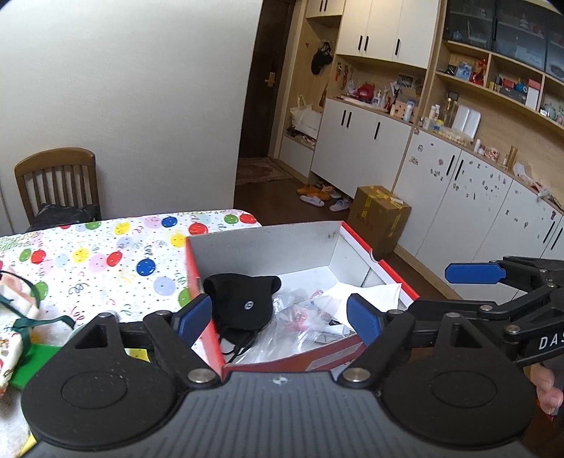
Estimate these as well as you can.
In camera coordinates, the surface at (153, 136) has a depth of 1.0 meters.
The estimated depth of the surface at (411, 250) from the camera is 1.8 meters.
Of the surface at (323, 37) and the surface at (202, 243), the one in front from the camera's view is the surface at (202, 243).
Of the surface at (366, 144) and the surface at (263, 308), the lower depth value goes to the surface at (263, 308).
The vector from the surface at (366, 144) to the surface at (202, 243) has a length of 2.0 meters.
Seen from the camera, the surface at (322, 204) lies at a depth of 2.4 meters.
